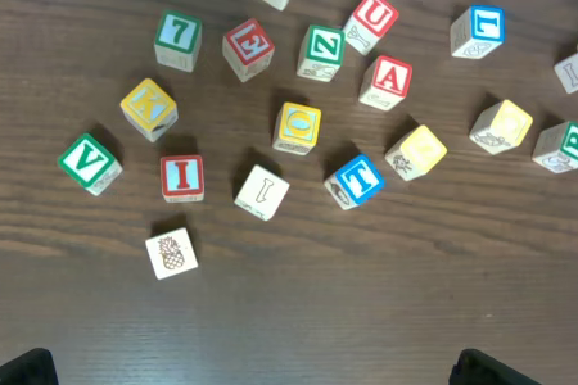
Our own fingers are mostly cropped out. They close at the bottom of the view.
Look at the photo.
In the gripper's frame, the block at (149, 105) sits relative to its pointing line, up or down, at 0.017 metres up.
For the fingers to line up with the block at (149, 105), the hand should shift 0.074 metres to the left.
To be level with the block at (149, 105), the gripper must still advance 0.243 metres.
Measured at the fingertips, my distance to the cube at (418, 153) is 0.286 metres.
